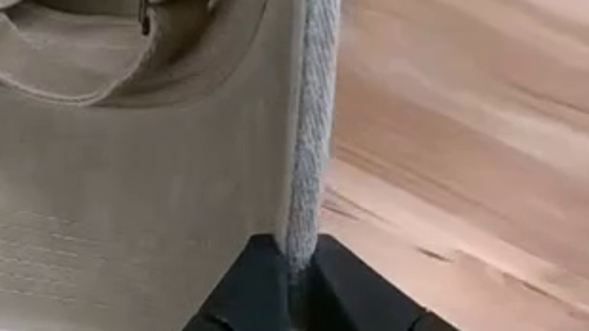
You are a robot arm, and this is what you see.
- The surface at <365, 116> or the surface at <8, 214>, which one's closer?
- the surface at <8, 214>
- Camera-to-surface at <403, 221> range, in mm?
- 225 millimeters
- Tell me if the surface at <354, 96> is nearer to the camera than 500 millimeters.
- yes
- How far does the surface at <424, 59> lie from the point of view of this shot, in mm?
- 216 millimeters
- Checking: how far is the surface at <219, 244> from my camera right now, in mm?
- 134 millimeters
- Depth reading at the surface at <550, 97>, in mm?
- 213 millimeters
